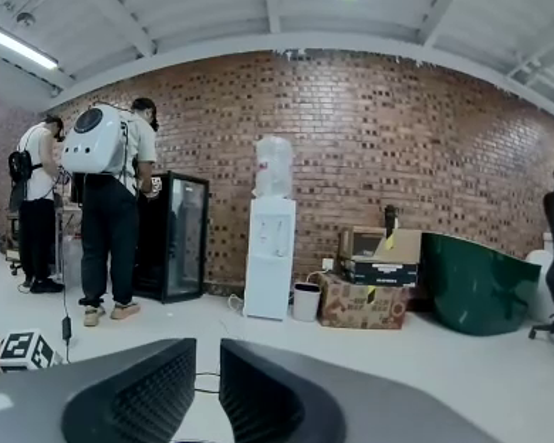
The camera is separated from point (286,163) by 1.59 m.
Seen from the camera, point (246,105) lies at a depth of 1.93 m.
From where the picture was taken, point (387,247) is about 1.53 m away.
Measured from the camera, point (368,371) is 0.94 m away.
As the crow flies, point (368,371) to point (387,247) is 0.85 m.
The z-distance from the camera to point (277,124) is 1.93 m.
Point (77,348) is at a depth of 0.62 m.
The estimated distance from point (246,105) to point (286,163) is 0.83 m.
